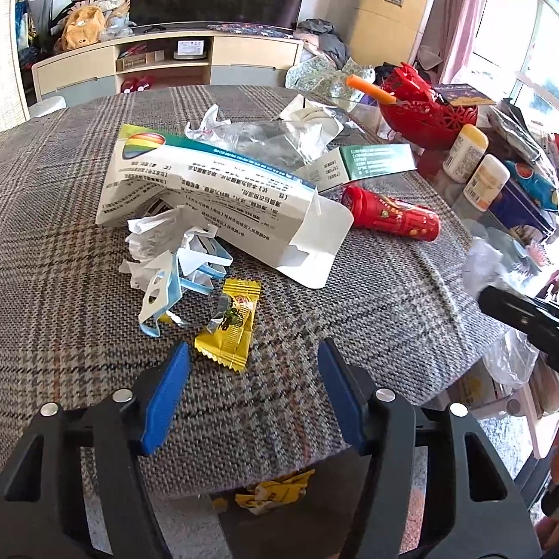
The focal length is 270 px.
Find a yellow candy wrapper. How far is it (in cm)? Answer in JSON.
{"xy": [229, 329], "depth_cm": 12.6}
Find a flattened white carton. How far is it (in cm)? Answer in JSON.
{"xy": [212, 189], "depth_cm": 11.6}
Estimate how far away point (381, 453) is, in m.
0.05
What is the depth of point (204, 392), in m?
0.12
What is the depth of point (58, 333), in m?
0.12
